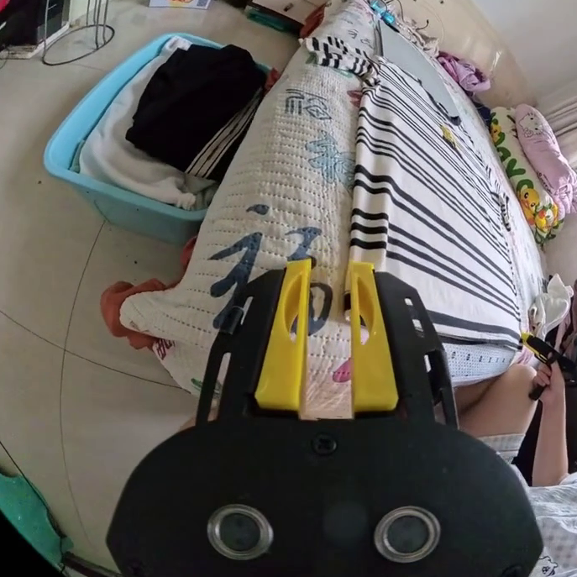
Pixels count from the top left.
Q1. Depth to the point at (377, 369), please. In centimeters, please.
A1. 6.9 centimeters

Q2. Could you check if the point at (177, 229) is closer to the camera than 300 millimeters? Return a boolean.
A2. false

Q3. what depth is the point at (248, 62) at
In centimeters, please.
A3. 41.7 centimeters

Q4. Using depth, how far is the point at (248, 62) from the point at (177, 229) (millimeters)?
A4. 455 millimeters

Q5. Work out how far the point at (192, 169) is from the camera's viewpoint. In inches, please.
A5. 15.6 inches

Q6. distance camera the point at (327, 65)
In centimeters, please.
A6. 27.4 centimeters

